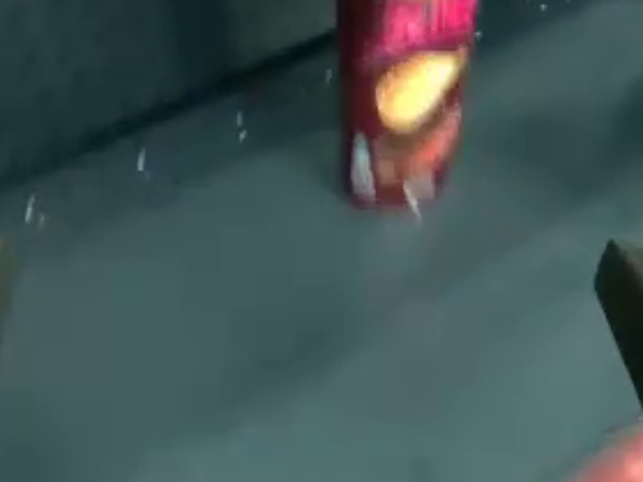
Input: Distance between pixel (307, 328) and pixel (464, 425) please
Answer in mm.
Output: 92
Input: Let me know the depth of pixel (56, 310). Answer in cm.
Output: 39.2
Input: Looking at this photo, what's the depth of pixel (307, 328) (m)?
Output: 0.386
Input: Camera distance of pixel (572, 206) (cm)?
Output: 46.4
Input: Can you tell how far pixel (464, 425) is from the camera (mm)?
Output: 343
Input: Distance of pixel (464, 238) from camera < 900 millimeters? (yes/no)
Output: Yes.
